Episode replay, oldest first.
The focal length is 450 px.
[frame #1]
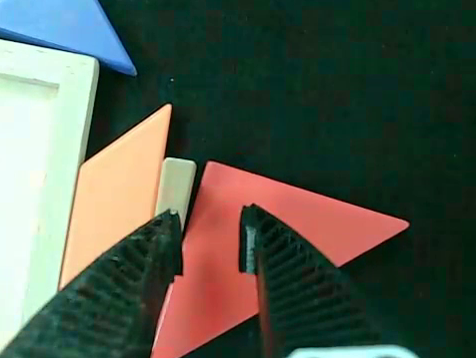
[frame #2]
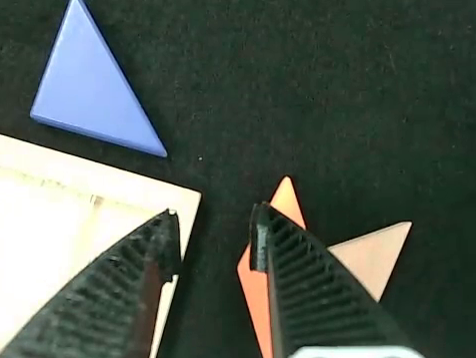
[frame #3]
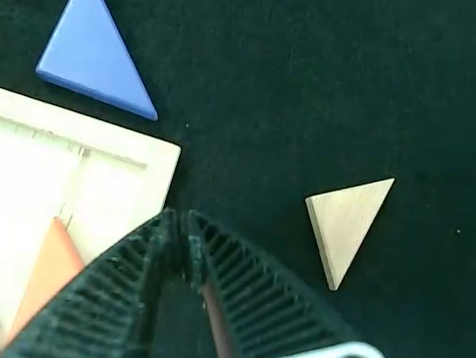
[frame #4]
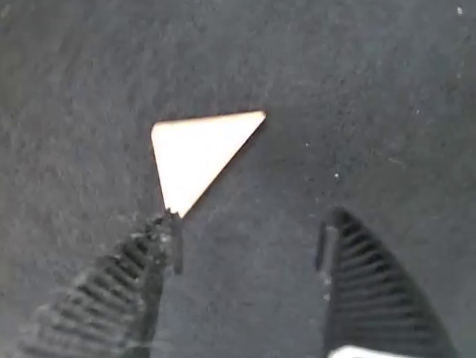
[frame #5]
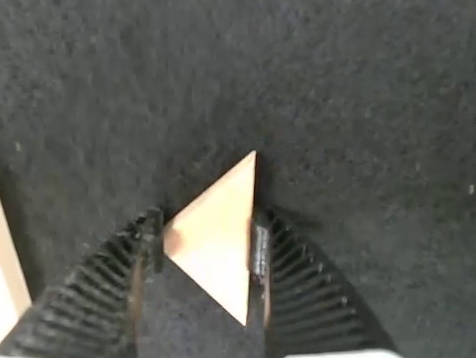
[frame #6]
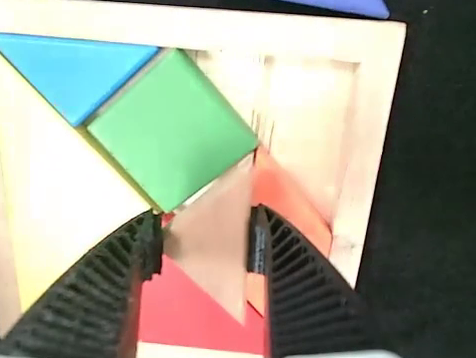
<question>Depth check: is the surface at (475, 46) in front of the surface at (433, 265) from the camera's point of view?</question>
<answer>yes</answer>
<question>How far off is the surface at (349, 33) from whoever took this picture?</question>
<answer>0.118 m</answer>
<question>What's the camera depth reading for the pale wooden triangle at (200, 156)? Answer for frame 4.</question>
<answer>0.140 m</answer>
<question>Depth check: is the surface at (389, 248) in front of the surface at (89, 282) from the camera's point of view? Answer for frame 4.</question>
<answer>no</answer>
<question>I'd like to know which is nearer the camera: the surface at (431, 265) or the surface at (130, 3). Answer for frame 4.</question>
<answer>the surface at (130, 3)</answer>
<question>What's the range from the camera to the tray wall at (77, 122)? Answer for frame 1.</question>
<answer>0.141 m</answer>
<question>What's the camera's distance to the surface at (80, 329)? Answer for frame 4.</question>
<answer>0.087 m</answer>
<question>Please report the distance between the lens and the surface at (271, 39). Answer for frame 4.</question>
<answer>0.136 m</answer>
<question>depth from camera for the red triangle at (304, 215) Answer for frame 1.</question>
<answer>0.148 m</answer>
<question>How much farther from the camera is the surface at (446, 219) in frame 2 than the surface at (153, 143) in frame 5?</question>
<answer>0.049 m</answer>
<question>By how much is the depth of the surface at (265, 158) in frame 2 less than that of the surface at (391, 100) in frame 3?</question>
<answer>0.030 m</answer>
